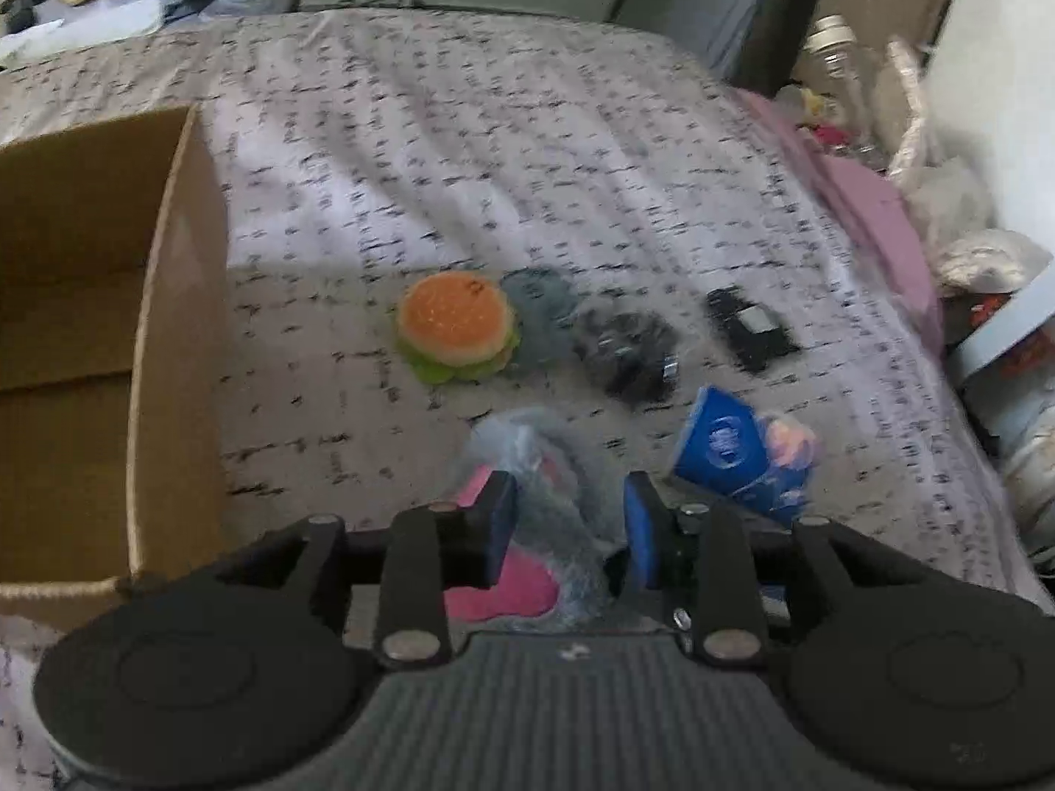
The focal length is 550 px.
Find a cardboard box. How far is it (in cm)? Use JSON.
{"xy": [110, 216], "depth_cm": 19.5}
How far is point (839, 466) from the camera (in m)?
0.32
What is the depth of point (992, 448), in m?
0.71
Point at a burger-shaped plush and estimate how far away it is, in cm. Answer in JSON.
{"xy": [459, 326], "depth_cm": 25.0}
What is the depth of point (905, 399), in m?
0.37
